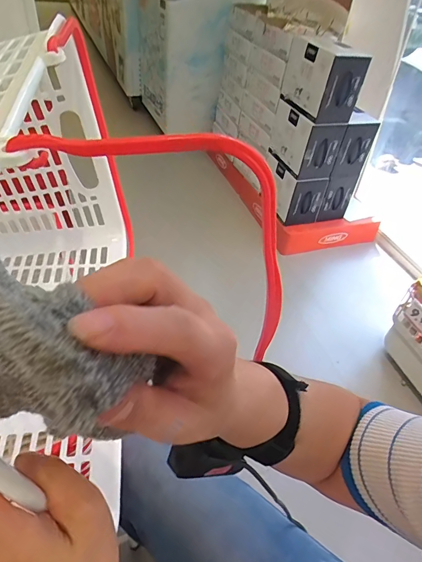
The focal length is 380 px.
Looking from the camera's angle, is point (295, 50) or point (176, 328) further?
point (295, 50)

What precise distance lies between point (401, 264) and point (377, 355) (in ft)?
1.803

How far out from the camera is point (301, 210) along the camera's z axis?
162.9 centimetres

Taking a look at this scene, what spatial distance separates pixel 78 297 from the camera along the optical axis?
0.438 ft

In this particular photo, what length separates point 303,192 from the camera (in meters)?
1.552

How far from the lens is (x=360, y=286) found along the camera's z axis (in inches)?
64.87

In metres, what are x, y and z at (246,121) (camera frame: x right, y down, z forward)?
(0.167, -0.757, 1.788)

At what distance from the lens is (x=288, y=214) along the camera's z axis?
1.640 metres

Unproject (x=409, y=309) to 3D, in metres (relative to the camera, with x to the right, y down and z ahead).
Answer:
(0.600, 0.087, 1.145)

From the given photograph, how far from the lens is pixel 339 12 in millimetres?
1401

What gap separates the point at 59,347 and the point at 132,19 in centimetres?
259.8

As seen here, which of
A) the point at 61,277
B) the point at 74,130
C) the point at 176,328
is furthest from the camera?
the point at 61,277

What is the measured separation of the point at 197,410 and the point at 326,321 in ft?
4.568

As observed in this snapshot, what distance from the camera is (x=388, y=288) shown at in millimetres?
1682

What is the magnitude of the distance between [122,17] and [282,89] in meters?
1.470

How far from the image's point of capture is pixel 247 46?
1606mm

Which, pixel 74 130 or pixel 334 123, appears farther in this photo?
pixel 334 123

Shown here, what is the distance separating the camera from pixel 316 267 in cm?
164.4

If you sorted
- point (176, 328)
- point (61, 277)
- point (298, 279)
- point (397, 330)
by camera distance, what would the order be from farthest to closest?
point (298, 279) > point (397, 330) > point (61, 277) > point (176, 328)

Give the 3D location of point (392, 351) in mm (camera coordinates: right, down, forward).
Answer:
(612, 236, 1273)

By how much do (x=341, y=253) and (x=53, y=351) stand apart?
5.666 ft

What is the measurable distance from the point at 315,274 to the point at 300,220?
0.822 ft

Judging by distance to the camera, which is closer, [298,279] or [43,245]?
[43,245]
